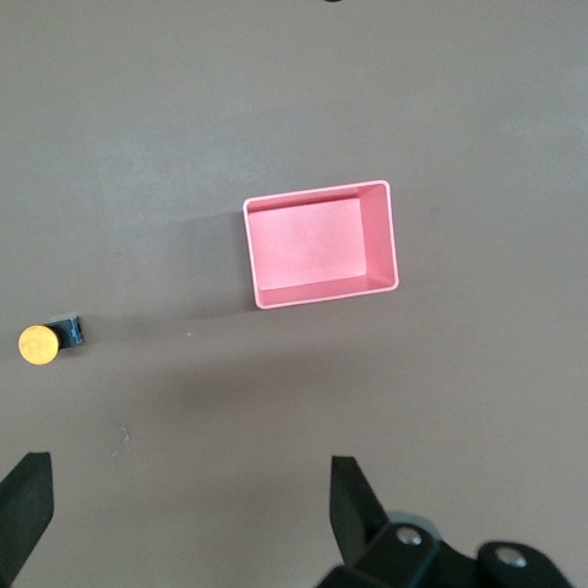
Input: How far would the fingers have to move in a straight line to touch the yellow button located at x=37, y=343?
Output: around 33.9cm
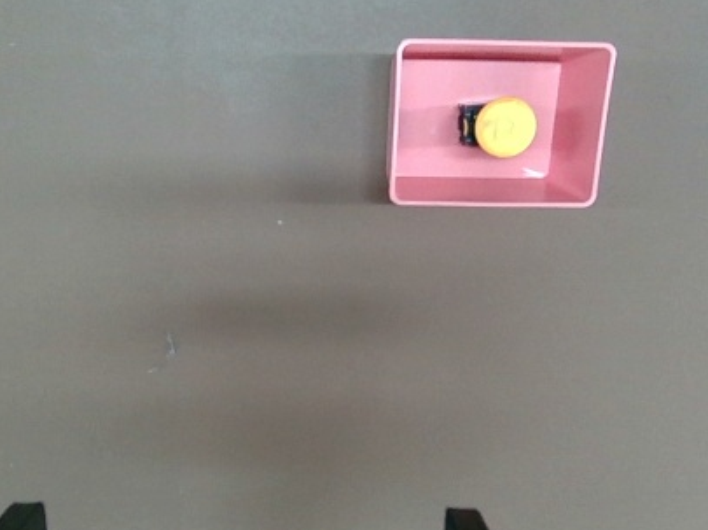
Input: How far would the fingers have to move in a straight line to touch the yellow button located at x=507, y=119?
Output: around 35.1cm
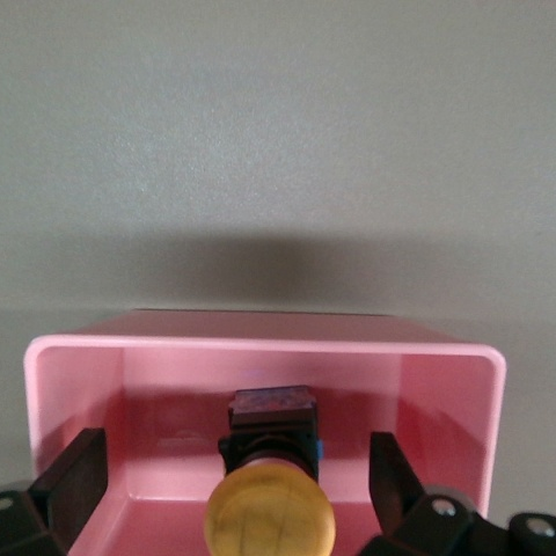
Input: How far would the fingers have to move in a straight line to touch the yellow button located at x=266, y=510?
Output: around 3.8cm
